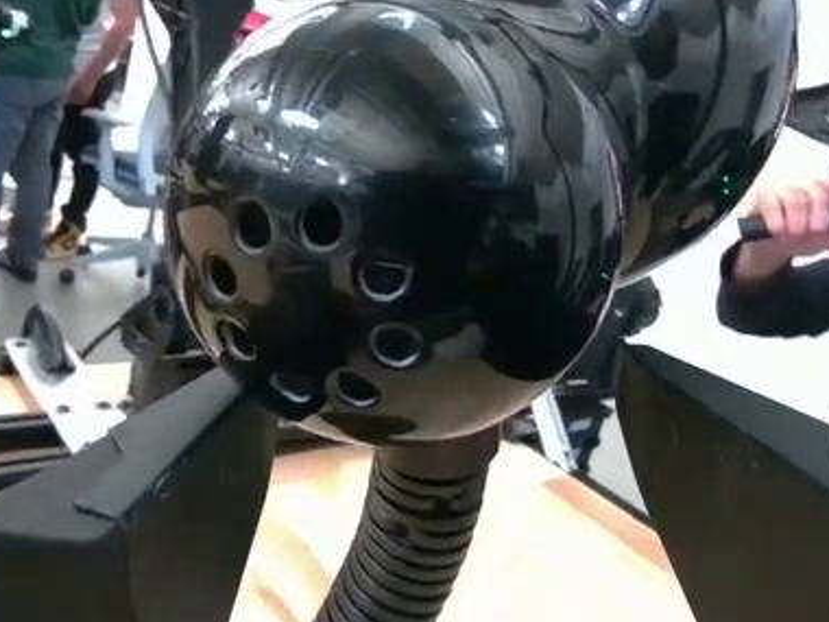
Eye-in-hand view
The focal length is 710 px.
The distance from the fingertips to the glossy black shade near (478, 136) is 0.051 metres.
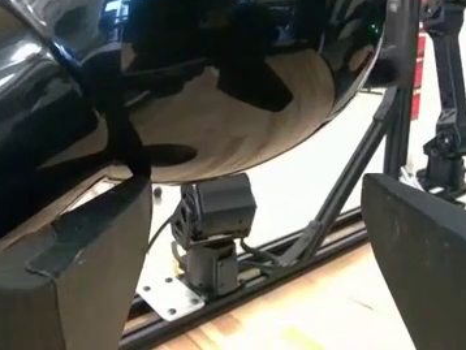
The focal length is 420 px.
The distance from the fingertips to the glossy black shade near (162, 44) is 0.046 metres.
